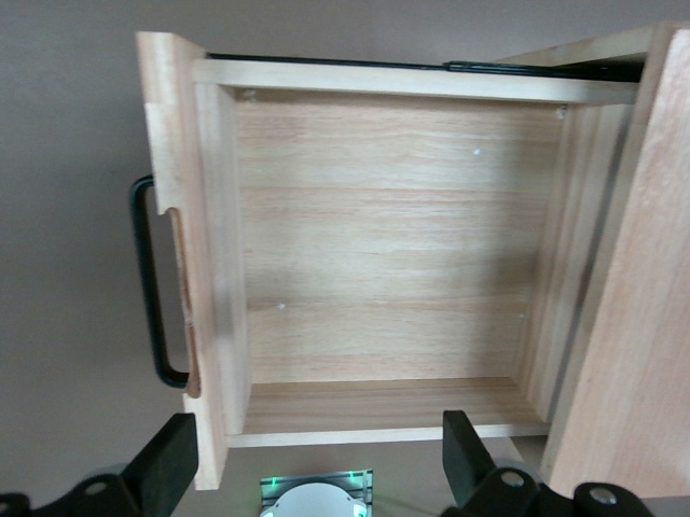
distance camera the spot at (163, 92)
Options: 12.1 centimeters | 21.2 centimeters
21.2 centimeters
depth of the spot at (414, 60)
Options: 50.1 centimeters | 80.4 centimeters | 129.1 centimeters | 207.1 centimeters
50.1 centimeters
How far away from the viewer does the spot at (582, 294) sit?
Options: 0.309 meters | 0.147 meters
0.309 meters
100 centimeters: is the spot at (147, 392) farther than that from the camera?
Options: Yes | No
No
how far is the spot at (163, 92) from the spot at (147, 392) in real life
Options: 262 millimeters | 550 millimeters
550 millimeters
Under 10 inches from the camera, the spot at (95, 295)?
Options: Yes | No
No
